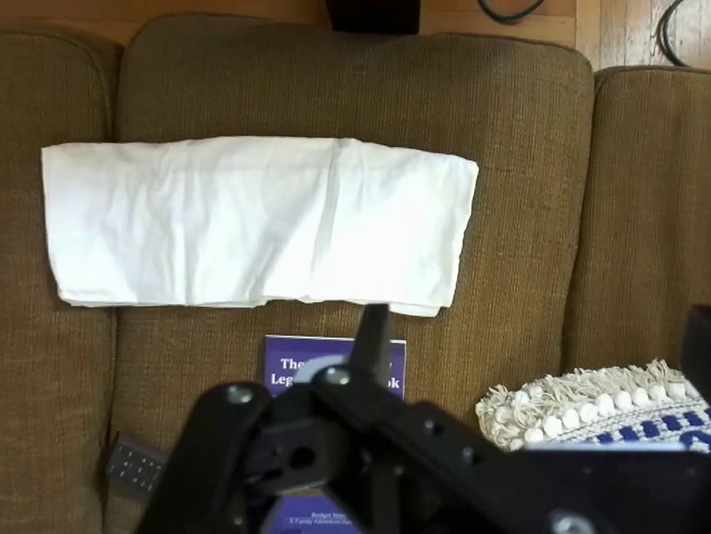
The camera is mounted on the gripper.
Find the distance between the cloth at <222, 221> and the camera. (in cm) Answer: Its depth is about 59.1 cm.
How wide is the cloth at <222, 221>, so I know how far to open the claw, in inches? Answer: Approximately 7.2 in.
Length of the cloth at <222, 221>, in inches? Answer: Roughly 18.0 in at its longest.
